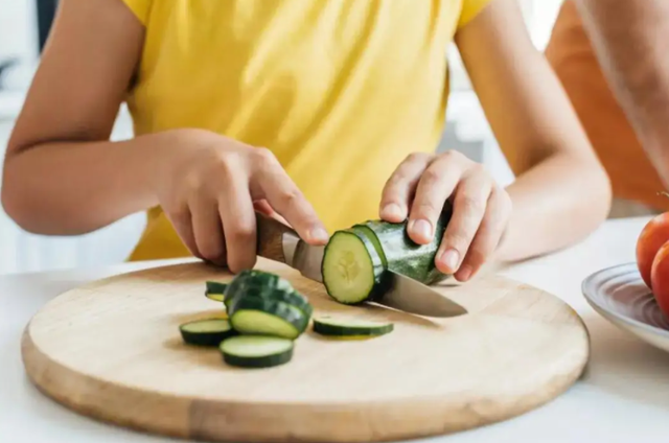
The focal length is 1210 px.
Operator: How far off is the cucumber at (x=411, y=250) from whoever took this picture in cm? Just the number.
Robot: 73.4
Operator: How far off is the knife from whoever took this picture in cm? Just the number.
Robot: 76.7
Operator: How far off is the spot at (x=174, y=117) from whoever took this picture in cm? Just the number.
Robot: 95.4
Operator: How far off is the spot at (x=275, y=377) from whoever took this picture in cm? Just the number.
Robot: 60.3
